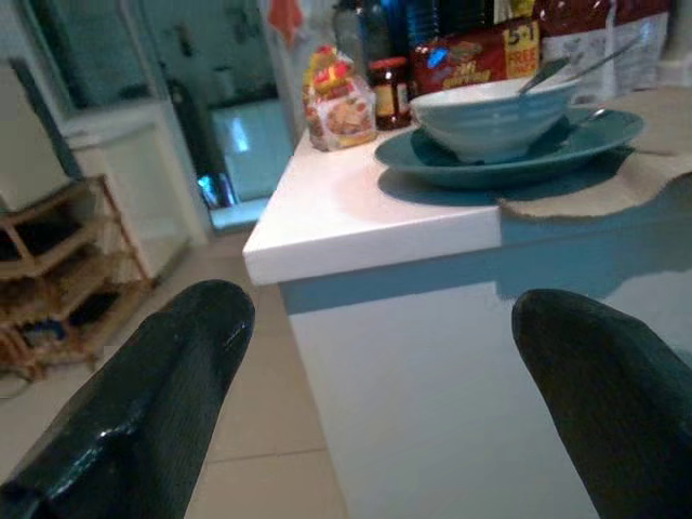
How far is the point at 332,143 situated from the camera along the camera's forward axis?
64.9 cm

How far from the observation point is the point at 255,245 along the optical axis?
14.47 inches

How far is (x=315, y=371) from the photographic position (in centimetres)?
43.6

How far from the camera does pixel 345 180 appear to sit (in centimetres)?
50.1

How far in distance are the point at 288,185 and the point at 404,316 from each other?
0.742 feet

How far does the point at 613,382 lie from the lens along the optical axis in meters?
0.070

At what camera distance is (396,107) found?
0.706 metres

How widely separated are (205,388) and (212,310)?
1.5cm

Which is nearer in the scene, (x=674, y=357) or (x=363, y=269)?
(x=674, y=357)

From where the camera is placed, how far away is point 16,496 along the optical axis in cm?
5.0

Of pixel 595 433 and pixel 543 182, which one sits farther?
pixel 543 182

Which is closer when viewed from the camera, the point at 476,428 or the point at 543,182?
the point at 543,182

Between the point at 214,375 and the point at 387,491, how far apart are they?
20.28 inches

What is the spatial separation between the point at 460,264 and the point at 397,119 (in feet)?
1.348

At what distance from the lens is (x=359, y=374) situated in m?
0.437

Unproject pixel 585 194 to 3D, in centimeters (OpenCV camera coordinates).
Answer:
(17.3, -4.7, 32.3)

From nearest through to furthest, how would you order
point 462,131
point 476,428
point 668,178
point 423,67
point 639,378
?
1. point 639,378
2. point 668,178
3. point 462,131
4. point 476,428
5. point 423,67

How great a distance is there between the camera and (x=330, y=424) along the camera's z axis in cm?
47.1

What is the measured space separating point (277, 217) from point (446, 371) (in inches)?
8.82

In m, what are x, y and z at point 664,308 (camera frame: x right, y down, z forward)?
(0.285, 0.046, 0.398)

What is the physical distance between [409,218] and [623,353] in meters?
0.291

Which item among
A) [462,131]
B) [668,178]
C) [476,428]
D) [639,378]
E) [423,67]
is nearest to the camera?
[639,378]

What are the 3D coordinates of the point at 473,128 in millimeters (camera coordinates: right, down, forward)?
(107, -115, 387)
